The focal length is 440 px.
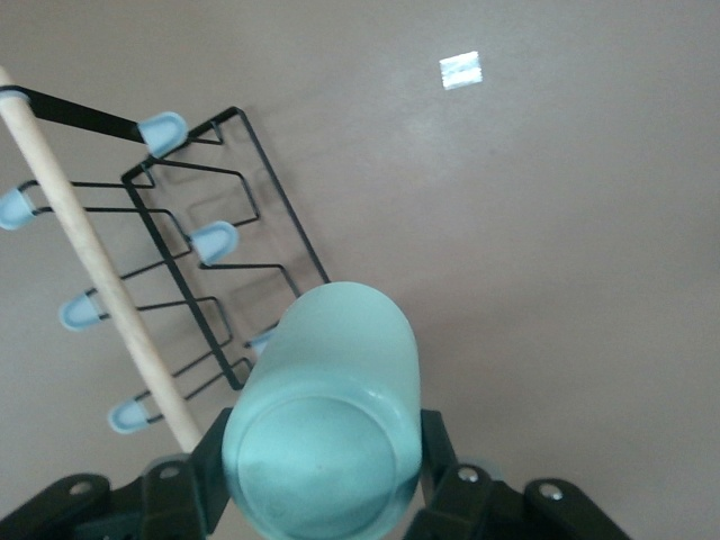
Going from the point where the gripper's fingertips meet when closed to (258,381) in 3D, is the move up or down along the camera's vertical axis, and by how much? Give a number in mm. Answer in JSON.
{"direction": "up", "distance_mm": 29}

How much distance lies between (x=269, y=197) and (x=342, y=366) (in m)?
0.301

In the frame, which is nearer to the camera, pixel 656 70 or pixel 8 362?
pixel 656 70

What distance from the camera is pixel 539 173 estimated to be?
355 millimetres

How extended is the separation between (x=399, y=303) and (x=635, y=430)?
231 mm

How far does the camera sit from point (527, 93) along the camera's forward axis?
34.8 cm

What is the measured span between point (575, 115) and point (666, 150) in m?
0.075

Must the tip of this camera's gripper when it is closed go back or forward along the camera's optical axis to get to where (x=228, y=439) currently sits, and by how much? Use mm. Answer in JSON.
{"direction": "back", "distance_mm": 43}

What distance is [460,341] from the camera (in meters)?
0.386

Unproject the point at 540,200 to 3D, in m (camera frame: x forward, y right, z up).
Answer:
(0.358, 0.147, 0.059)

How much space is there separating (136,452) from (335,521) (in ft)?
1.404

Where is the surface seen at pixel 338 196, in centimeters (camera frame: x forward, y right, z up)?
(38.4, -2.2, 6.6)

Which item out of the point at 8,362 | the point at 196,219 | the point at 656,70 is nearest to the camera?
the point at 656,70

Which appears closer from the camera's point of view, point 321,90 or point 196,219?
point 321,90

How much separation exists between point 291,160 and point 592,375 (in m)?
0.321

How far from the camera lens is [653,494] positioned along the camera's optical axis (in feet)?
1.247

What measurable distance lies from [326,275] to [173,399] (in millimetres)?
182

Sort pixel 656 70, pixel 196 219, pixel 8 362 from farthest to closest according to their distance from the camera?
pixel 8 362 → pixel 196 219 → pixel 656 70

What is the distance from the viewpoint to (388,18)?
0.356 m

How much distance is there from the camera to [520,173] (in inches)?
14.08

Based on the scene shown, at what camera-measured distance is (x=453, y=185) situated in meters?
0.367

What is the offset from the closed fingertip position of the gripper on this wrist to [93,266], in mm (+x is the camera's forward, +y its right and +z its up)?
(69, -134, 63)

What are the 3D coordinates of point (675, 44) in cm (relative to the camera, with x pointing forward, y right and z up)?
(32.7, 23.7, 17.2)

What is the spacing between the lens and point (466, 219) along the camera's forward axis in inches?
14.55

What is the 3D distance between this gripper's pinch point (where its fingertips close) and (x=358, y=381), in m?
0.058

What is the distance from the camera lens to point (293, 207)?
39.2 centimetres
